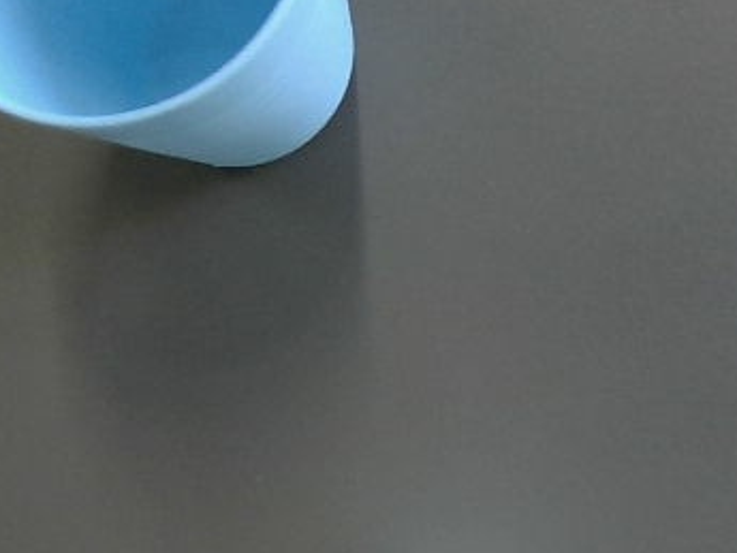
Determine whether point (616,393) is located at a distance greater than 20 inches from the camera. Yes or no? no
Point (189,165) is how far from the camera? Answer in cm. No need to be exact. around 26 centimetres
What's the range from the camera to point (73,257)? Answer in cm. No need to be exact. around 26 centimetres
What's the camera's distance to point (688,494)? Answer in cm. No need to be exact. around 23 centimetres
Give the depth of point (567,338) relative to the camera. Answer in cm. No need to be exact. around 24 centimetres
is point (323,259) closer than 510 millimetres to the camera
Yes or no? yes
